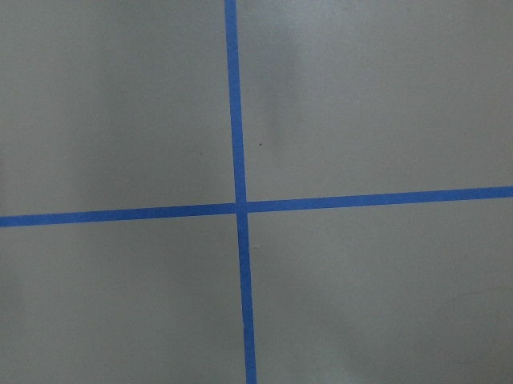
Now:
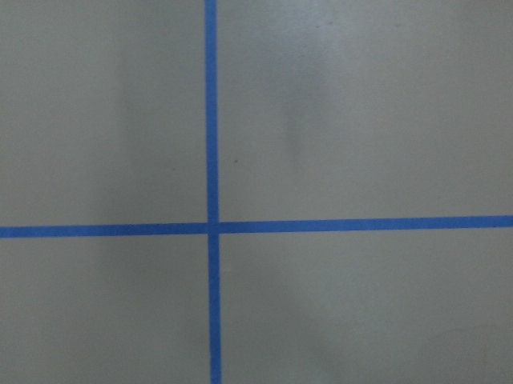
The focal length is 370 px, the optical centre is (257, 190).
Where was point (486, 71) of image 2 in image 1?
[494, 50]
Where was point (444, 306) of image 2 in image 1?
[459, 272]
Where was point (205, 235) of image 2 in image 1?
[234, 215]
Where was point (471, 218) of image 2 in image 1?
[482, 188]
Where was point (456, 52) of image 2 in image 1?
[465, 32]
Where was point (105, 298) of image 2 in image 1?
[141, 278]
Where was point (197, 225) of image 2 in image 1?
[225, 205]
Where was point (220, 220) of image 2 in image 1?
[247, 200]
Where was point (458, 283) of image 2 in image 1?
[471, 250]
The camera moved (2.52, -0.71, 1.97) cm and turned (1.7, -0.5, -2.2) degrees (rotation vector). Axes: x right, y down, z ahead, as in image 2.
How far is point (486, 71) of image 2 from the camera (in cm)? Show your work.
Same point in image 1: (494, 50)
Lens distortion: small
With the camera's turn undone = (494, 50) rotated by (-1.7, 0.5, 2.2) degrees = (501, 71)
Disparity in x = 501 − 486 = 15 px
Pixels from centre = 501 − 257 = 244 px
Depth = (focal length × move right − pixels from centre × move ahead) ÷ disparity = (370 × 2.52 − 244 × 1.97) ÷ 15 = (932.4 − 480.68) ÷ 15 = 451.72 ÷ 15 = 30.1 cm
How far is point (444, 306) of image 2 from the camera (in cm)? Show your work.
Same point in image 1: (459, 272)
Lens distortion: small
With the camera's turn undone = (459, 272) rotated by (-1.7, 0.5, 2.2) degrees = (461, 292)
Disparity in x = 461 − 444 = 17 px
Pixels from centre = 461 − 257 = 204 px
Depth = (focal length × move right − pixels from centre × move ahead) ÷ disparity = (370 × 2.52 − 204 × 1.97) ÷ 17 = (932.4 − 401.88) ÷ 17 = 530.52 ÷ 17 = 31.2 cm
